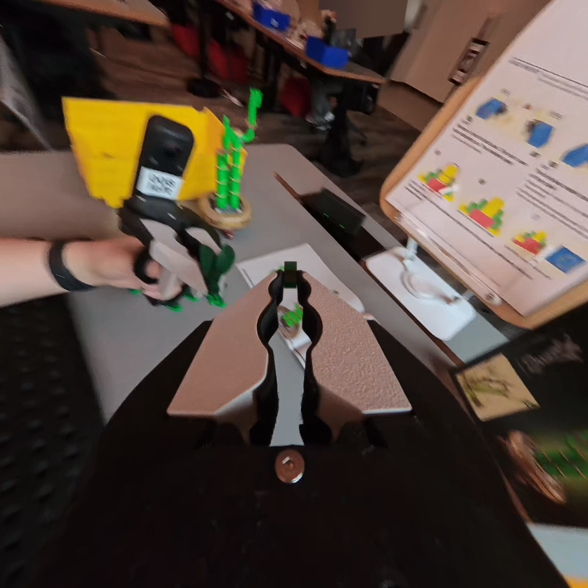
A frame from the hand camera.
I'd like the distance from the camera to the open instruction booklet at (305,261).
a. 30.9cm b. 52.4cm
b
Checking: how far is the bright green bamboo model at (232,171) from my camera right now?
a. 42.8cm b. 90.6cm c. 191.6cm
a
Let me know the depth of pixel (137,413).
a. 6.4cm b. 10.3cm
a
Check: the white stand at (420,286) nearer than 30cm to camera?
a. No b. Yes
a
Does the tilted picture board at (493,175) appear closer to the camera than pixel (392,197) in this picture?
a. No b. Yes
b
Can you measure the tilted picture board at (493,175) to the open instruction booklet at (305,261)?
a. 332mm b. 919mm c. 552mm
a
